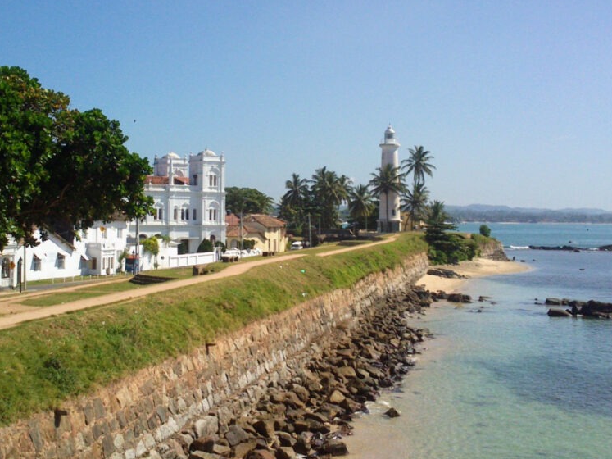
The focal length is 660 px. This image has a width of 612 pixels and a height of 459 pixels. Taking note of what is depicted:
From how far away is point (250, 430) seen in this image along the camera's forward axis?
2110 centimetres

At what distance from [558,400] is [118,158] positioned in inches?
788

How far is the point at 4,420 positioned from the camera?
46.2 feet

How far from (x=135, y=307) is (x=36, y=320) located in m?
4.05

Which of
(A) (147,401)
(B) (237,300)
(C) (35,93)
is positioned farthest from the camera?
(B) (237,300)

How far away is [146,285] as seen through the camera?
33.6 meters

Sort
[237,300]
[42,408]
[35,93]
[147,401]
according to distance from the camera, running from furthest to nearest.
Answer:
1. [237,300]
2. [35,93]
3. [147,401]
4. [42,408]

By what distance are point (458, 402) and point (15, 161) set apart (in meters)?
19.0

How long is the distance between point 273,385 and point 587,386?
46.5 ft

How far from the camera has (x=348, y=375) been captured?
29017 millimetres

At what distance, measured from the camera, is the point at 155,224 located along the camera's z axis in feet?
222

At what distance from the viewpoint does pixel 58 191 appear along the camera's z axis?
23538 mm

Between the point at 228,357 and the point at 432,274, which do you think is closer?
the point at 228,357

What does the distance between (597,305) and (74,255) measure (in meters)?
40.3

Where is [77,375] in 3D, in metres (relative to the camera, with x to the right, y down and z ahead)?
(-5.99, 3.84, 17.00)

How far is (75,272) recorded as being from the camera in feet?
161

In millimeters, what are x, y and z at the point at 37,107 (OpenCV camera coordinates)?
(-9838, -4451, 23275)

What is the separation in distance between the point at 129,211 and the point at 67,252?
26308 mm

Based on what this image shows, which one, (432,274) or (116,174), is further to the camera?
(432,274)

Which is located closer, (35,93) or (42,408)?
(42,408)

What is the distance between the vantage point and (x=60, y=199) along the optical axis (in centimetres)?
2368

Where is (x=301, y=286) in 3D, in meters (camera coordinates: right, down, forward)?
(-0.32, 3.22, 37.89)

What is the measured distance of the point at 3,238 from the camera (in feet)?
65.8
